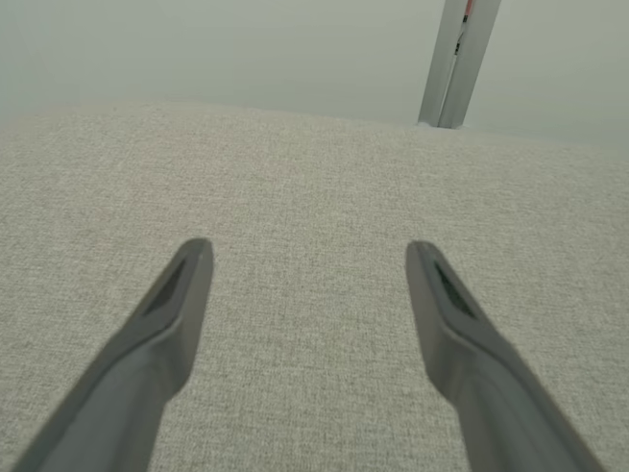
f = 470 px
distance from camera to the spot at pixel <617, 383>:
20.9 centimeters
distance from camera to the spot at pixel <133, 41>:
68.3 centimeters
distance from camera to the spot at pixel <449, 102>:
73.8 centimeters
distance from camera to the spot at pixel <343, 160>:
35.0 centimeters
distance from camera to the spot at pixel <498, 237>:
28.5 centimeters
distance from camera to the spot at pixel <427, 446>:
18.1 centimeters
